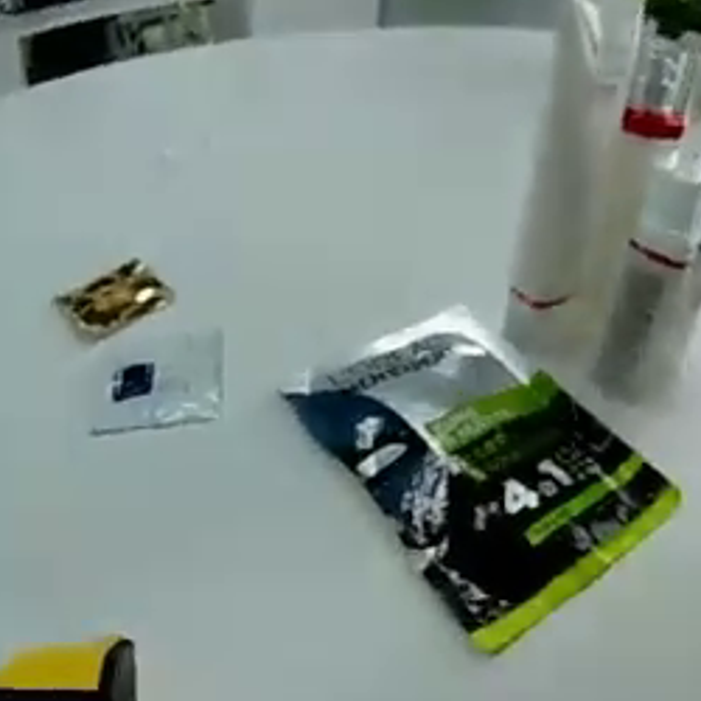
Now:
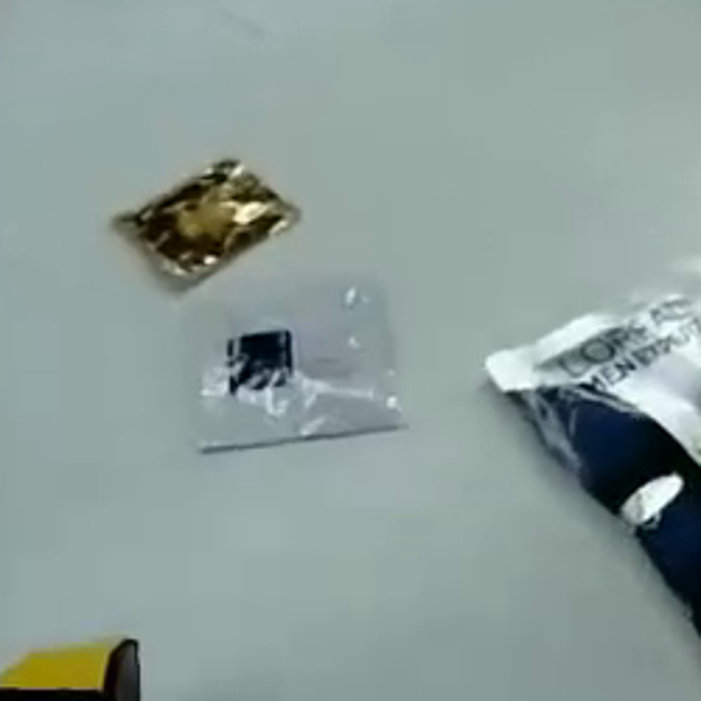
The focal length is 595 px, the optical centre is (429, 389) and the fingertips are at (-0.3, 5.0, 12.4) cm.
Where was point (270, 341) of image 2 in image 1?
[141, 370]
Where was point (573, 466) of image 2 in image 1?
[327, 441]
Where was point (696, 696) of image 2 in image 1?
[423, 618]
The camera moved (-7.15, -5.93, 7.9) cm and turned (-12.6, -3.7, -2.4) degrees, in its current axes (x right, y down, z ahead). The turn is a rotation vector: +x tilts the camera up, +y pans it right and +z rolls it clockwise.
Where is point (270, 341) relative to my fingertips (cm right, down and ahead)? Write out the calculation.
Same point in image 1: (141, 370)
Lens distortion: large, but it mostly cancels out here
With the camera's turn undone = (141, 370) rotated by (12.6, 3.7, 2.4) degrees = (182, 227)
Disparity in y = 227 - 341 = -114 px
Pixels from centre = 227 - 389 = -162 px
Depth = (focal length * move down - pixels from centre * move ahead) / disparity = (595 * (-5.93) - (-162) * 7.9) / (-114) = (-3528.35 - (-1279.8)) / (-114) = -2248.55 / (-114) = 19.7 cm
Right of the camera = (x - centre x) * depth / focal length = (270 - 429) * 19.7 / 595 = -5.3 cm
Down from the camera = (y - centre y) * depth / focal length = (341 - 389) * 19.7 / 595 = -1.6 cm
From the fingertips = (right, down, depth) - fingertips = (-5.3, -1.6, 19.7) - (-0.3, 5.0, 12.4) = (-5.0, -6.6, 7.3) cm
Would the fingertips close on that exact spot? no
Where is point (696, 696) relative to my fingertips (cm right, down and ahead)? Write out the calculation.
Same point in image 1: (423, 618)
Lens distortion: too large to triangulate
Depth: about 13.7 cm
Right of the camera: about 7.4 cm
Down from the camera: about 8.5 cm
From the fingertips = (right, down, depth) - fingertips = (7.4, 8.5, 13.7) - (-0.3, 5.0, 12.4) = (7.7, 3.5, 1.3) cm
Would the fingertips close on that exact spot? no
